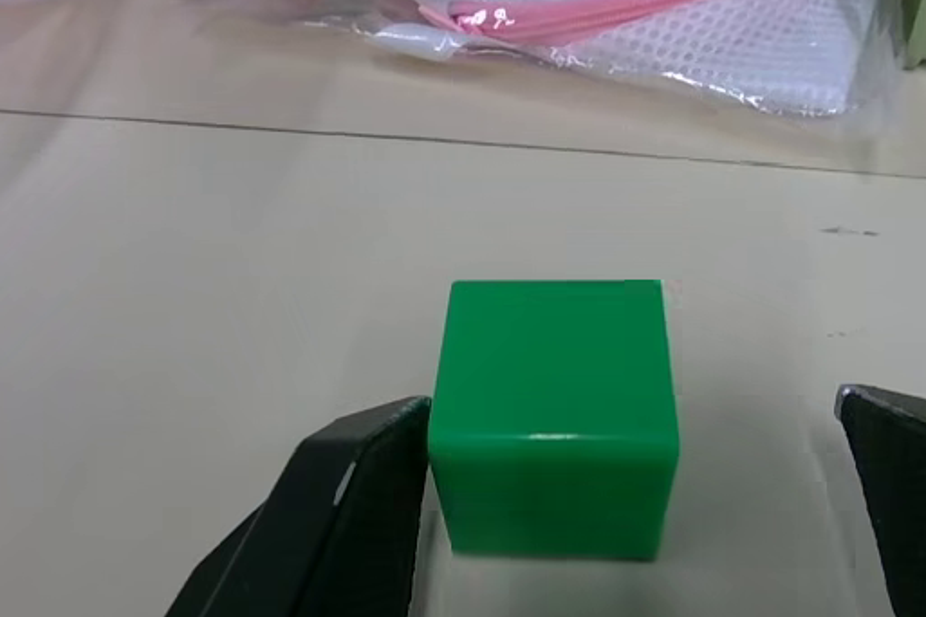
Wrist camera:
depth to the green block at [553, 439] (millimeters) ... 83
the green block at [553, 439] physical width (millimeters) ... 29
